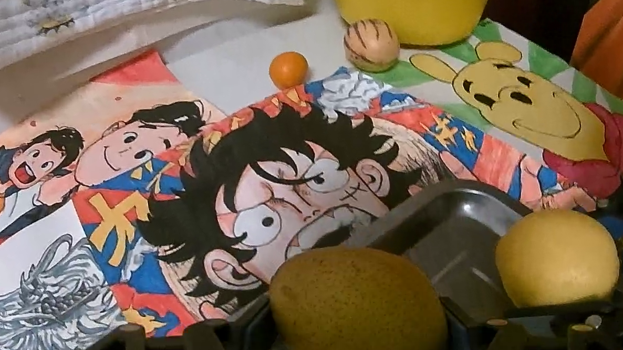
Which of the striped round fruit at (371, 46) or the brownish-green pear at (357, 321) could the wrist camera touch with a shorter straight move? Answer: the brownish-green pear
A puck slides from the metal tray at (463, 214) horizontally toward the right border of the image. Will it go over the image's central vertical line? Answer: no
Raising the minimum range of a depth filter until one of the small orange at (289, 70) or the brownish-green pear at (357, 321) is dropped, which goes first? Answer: the brownish-green pear
